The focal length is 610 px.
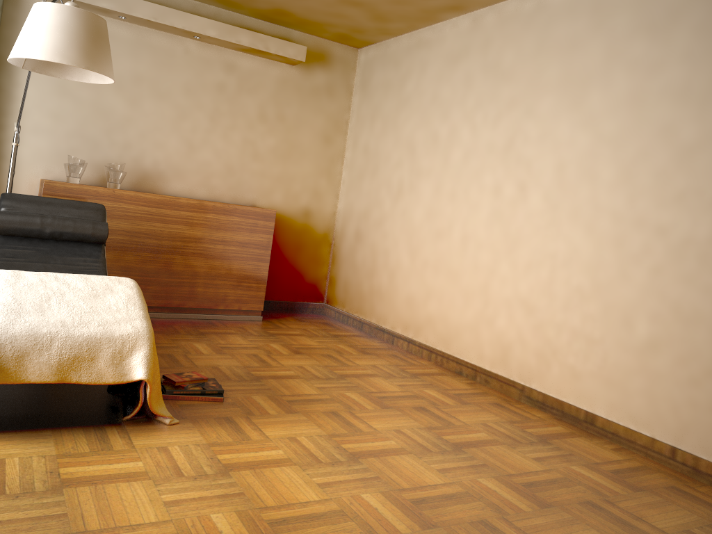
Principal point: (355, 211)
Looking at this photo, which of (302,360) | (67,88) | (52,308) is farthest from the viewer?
(67,88)

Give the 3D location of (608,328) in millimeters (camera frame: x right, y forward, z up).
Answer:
(1277, 3111, -592)

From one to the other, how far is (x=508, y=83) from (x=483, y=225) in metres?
0.93

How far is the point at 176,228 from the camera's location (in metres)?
4.52

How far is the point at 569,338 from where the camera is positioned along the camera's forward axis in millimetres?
3302

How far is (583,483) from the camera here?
2.43 meters

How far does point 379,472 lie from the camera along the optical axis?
2.28 m

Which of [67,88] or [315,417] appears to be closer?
[315,417]

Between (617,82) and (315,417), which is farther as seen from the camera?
(617,82)

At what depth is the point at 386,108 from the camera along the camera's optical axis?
5.17 meters

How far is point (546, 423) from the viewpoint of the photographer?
318 centimetres

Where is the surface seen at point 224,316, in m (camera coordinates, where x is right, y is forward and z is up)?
(-1.02, 4.76, -0.81)

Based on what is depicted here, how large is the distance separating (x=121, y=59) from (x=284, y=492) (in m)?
3.72

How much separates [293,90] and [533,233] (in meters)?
2.68

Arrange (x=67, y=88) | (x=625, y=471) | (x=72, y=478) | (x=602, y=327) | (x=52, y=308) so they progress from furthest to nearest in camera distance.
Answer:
(x=67, y=88)
(x=602, y=327)
(x=625, y=471)
(x=52, y=308)
(x=72, y=478)

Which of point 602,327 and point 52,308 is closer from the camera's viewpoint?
point 52,308

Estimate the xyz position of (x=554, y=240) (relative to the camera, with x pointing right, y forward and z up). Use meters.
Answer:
(1.12, 3.47, -0.16)

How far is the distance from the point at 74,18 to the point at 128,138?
6.98ft

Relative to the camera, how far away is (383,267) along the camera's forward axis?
194 inches

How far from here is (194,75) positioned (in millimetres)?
4956

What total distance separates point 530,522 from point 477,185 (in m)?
2.39

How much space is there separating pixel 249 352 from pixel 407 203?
1.68m

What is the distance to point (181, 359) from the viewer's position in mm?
3471
